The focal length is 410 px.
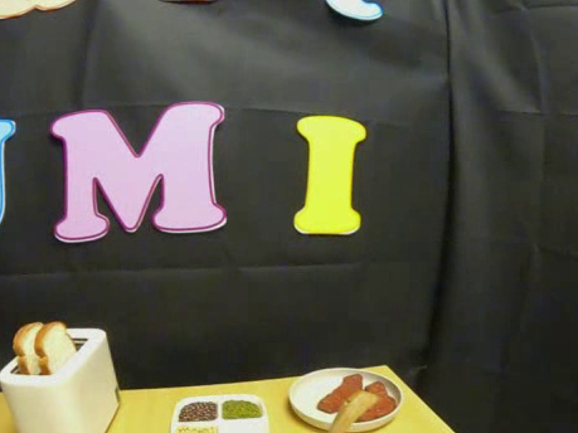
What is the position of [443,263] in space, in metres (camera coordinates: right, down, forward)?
(0.449, 0.138, 1.102)

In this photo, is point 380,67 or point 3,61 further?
point 380,67

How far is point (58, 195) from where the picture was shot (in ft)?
2.335

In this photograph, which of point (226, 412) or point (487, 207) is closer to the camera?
point (226, 412)

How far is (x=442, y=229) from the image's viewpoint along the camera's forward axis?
111.6cm

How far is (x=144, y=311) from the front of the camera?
0.779 m

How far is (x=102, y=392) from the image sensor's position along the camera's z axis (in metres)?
0.548

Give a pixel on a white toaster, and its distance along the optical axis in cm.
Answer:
[64,399], 43.4 cm

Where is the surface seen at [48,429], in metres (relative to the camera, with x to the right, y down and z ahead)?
(-0.345, 0.322, 0.417)

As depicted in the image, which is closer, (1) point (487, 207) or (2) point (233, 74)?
(2) point (233, 74)

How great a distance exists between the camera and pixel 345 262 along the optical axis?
38.17 inches

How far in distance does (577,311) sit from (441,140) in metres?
0.656

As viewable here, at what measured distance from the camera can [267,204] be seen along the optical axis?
34.86 inches

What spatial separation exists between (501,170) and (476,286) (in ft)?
1.260

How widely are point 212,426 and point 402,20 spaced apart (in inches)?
51.06

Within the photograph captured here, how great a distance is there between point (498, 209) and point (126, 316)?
3.268ft

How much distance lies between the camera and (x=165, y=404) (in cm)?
62.9

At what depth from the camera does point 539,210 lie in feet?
3.057
